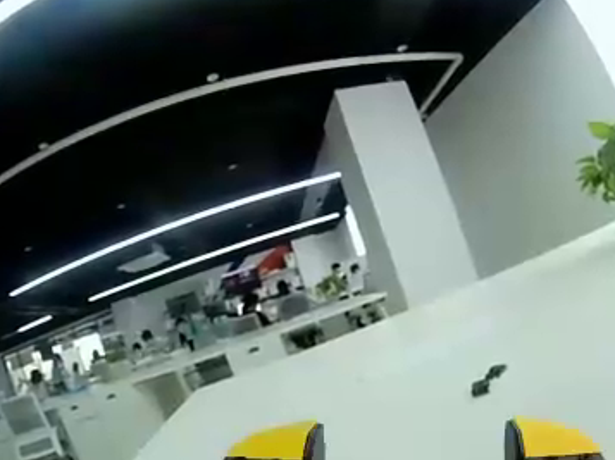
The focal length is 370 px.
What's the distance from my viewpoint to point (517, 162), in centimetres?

I'd say 283 centimetres.

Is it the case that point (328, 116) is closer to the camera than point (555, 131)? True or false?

False

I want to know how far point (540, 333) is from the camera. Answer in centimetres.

I'd estimate 42 centimetres.

